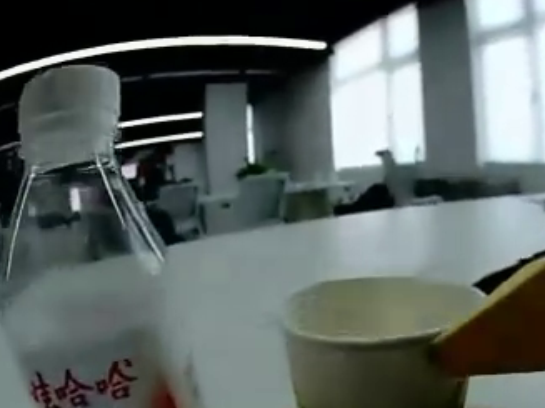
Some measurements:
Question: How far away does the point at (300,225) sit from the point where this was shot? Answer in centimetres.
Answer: 93.5 cm

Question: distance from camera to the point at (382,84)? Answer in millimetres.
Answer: 3557 mm

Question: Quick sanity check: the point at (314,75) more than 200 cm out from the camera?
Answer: yes

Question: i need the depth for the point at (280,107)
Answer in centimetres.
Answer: 580.1 cm

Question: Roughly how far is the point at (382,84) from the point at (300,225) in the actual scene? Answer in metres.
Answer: 3.140 m

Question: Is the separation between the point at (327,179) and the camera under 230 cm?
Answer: no

